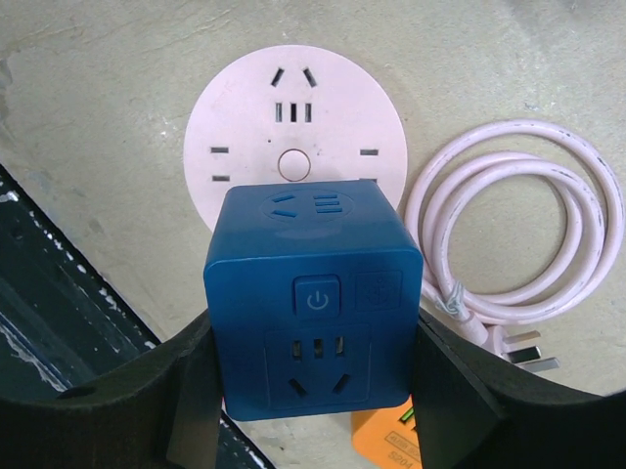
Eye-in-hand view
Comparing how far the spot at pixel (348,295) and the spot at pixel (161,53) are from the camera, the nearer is the spot at pixel (348,295).
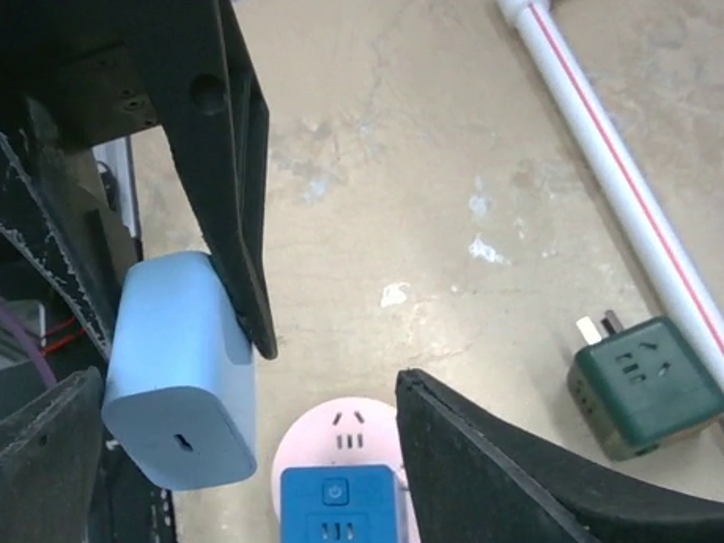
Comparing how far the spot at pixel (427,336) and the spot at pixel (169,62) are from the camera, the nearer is the spot at pixel (169,62).
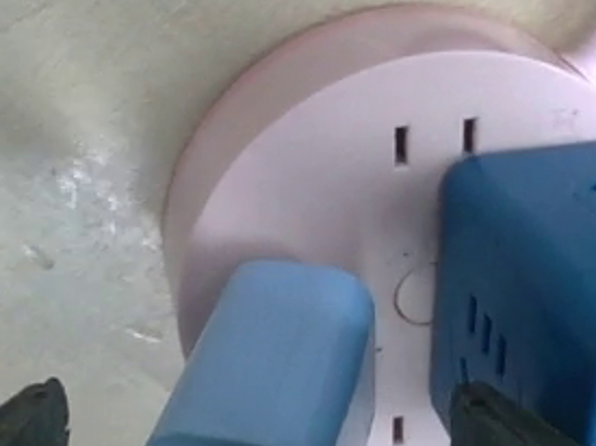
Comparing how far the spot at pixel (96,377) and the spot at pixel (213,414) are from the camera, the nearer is the spot at pixel (213,414).
